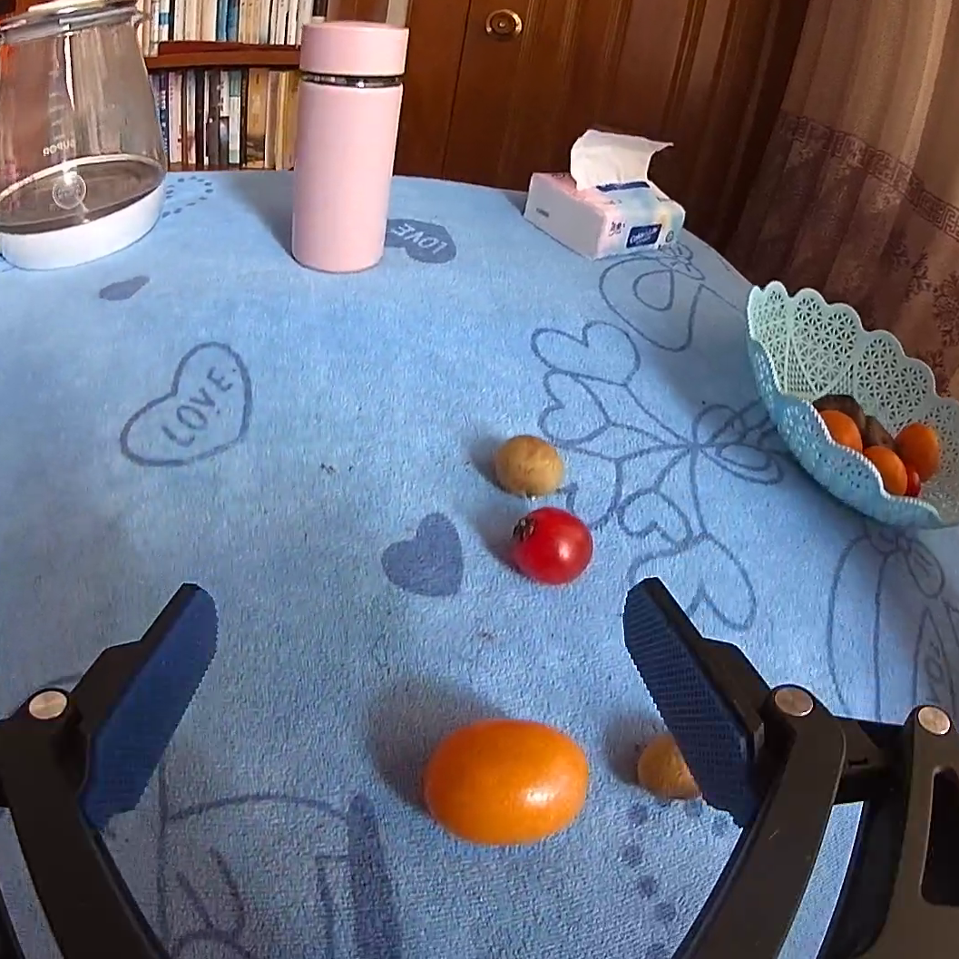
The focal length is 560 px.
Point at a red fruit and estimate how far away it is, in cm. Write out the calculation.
Pixel: (549, 540)
Opposite edges: (534, 579), (568, 511)
Apparent size = √((568 − 534)² + (579 − 511)²) = 76 px
Actual size ≈ 2.7 cm
Distance from the camera = focal length × actual size / apparent size = 560 × 2.7 / 76 = 19.9 cm
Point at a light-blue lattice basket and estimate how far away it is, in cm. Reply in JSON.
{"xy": [811, 347], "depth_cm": 33.9}
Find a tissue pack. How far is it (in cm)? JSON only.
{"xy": [604, 209], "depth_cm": 40.5}
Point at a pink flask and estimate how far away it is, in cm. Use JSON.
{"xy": [352, 65], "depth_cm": 26.2}
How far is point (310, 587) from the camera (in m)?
0.185
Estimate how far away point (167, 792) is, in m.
0.123
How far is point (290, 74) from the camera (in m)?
0.875
